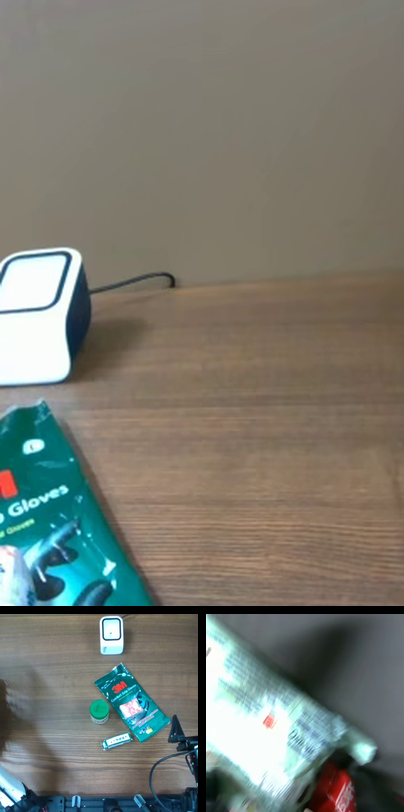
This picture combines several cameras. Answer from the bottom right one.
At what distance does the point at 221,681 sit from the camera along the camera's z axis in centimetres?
9.4

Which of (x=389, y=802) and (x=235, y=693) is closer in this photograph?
(x=389, y=802)

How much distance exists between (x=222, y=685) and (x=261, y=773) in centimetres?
5.2

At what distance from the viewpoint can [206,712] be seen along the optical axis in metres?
0.09

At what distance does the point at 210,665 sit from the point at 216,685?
0.47 inches

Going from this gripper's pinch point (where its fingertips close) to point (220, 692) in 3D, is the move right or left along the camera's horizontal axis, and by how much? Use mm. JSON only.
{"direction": "left", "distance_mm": 36}

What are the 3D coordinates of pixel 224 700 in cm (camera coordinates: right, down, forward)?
(-4.4, -0.7, 9.4)

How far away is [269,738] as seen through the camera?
9.4cm

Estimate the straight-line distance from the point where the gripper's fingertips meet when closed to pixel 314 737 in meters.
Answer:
0.03

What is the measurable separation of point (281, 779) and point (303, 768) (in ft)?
0.04

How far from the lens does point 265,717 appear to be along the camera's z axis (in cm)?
9.4

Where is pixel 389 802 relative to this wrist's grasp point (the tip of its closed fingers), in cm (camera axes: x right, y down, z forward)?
(4.1, -0.2, -2.7)

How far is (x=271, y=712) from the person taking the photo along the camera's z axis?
0.10 m

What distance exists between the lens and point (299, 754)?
9.4 cm

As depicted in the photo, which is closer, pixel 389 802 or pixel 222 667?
pixel 389 802

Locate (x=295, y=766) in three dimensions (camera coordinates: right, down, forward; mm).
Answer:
(-5, 28, 94)

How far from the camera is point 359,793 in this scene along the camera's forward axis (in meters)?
0.09

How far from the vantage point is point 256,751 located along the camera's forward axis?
9.3 cm

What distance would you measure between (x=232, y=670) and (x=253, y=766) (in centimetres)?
5.3

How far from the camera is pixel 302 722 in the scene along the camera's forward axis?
0.313 ft

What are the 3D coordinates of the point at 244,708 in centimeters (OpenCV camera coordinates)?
(-3.3, -0.2, 9.4)

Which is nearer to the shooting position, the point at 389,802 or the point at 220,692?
the point at 389,802

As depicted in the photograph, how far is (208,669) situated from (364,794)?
101 mm
